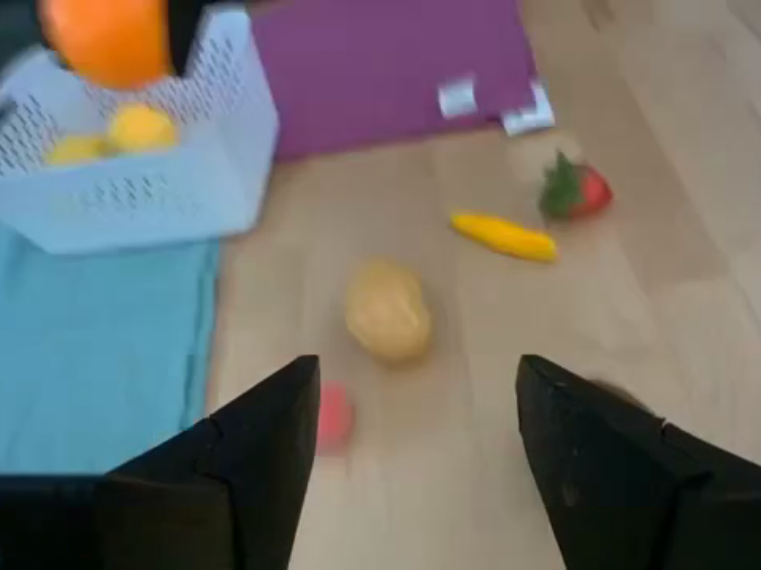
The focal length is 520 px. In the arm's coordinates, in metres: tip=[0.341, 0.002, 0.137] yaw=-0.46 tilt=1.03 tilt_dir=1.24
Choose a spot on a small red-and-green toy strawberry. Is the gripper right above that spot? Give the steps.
Small red-and-green toy strawberry: at (577, 195)
Spot straight below the gripper: (472, 535)
Gap right in the picture ≈ 0.078 m
Gap up in the picture ≈ 0.162 m
Picture right, in the arm's axes = (cos(yaw), sin(yaw)) = (cos(-0.46), sin(-0.46)) = (0.896, -0.444)
Picture up, in the arm's axes = (-sin(yaw), cos(yaw)) = (0.444, 0.896)
Move = gap right × picture right + gap up × picture up = 0.078 × (0.896, -0.444) + 0.162 × (0.444, 0.896) = (0.142, 0.111) m
New position = tip + move = (0.341, 0.002) + (0.142, 0.111) = (0.483, 0.113) m
Distance to move = √(0.142² + 0.111²) = 0.180 m
Lined up (within 0.02 m)? 0.180 ≥ 0.02, so no
